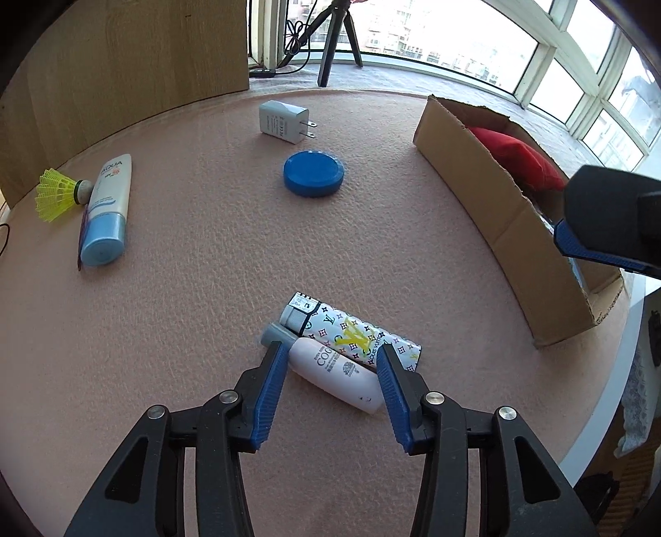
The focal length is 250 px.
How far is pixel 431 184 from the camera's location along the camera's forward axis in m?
0.221

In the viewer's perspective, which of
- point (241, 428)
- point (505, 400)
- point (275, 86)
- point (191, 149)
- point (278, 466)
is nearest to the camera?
point (241, 428)

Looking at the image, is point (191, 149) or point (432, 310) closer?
point (432, 310)

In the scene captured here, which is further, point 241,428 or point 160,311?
point 160,311

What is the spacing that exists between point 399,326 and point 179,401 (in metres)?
0.141

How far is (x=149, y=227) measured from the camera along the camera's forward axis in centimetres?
16.3

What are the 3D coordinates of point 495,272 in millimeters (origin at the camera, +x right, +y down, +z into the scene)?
(138, -8, 183)

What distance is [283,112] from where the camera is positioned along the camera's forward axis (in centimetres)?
19.6

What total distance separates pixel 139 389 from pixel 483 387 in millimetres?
222

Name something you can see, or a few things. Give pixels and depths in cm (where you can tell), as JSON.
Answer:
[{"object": "white charger", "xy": [283, 122], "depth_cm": 20.5}, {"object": "small white bottle", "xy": [330, 369], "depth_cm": 11.8}, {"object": "sunscreen tube", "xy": [108, 210]}, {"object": "patterned lighter", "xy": [351, 337], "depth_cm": 13.5}, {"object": "blue round lid", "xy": [313, 174], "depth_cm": 18.7}, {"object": "yellow shuttlecock", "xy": [57, 191]}]

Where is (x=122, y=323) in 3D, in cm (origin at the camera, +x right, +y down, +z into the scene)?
(-14.4, 2.8, 12.9)

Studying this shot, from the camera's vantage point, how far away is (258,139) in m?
0.223

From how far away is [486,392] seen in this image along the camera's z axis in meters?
0.138

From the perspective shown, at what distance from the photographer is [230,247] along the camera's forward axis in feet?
0.537

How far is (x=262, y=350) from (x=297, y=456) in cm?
6.4

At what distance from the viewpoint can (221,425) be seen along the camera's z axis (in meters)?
0.062

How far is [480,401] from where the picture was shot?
0.135 meters

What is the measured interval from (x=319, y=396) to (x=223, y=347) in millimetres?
61
